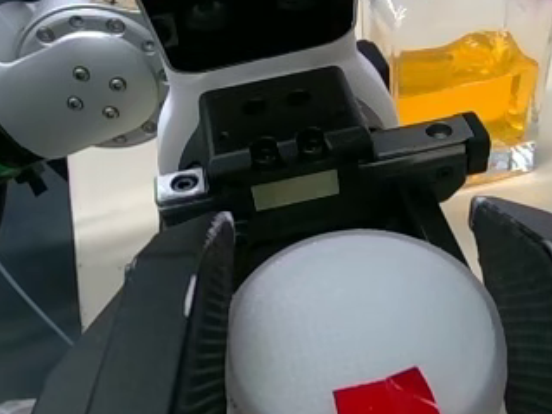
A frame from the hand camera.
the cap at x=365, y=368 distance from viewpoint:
85 mm.
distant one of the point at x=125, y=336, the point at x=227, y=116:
The point at x=227, y=116.
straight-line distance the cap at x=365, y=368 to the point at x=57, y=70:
177 mm.
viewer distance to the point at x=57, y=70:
226 mm.
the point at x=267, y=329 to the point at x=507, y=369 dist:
31 mm.
